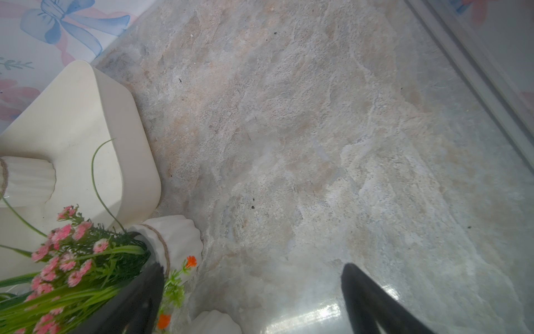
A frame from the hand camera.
Do you know how far the fingertips are from the twine seen at (167, 258)? Measure in cm.
17.7 cm, roughly.
